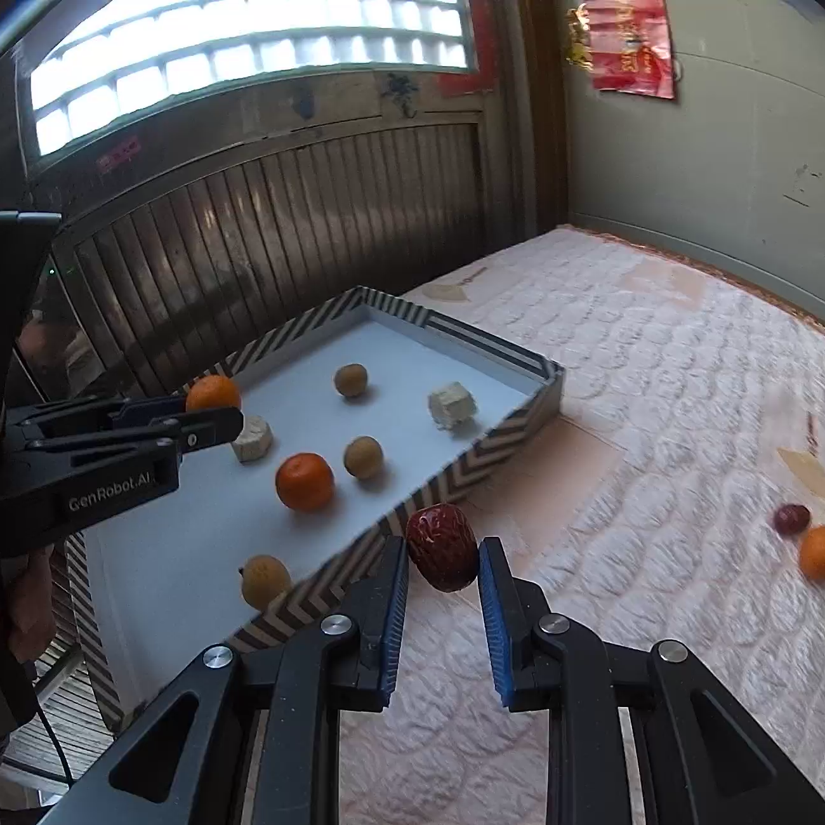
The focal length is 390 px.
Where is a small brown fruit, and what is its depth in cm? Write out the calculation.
Location: (363, 456)
Opposite edges: (356, 437), (369, 477)
Apparent span = √((369 - 356)² + (477 - 437)²) = 42 px
Physical span ≈ 2.4 cm
Depth = focal length · physical span / apparent span = 390 · 2.4 / 42 = 22.3 cm
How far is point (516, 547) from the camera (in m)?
0.191
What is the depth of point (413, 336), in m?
0.326
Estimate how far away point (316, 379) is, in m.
0.307
